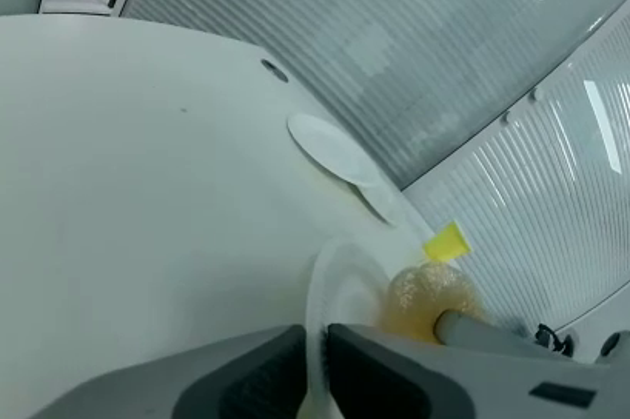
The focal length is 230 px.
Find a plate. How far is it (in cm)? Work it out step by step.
Location: (325, 142)
Opposite edges: (291, 116), (377, 184)
Span in the image = √((377 − 291)² + (184 − 116)²) = 110 px
Real span ≈ 16.5 cm
Distance = focal length × real span / span in the image = 230 × 16.5 / 110 = 34.5 cm
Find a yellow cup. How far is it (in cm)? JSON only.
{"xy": [449, 244], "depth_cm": 37.0}
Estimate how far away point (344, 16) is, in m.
0.442
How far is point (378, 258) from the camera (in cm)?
25.6
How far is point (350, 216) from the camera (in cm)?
26.6
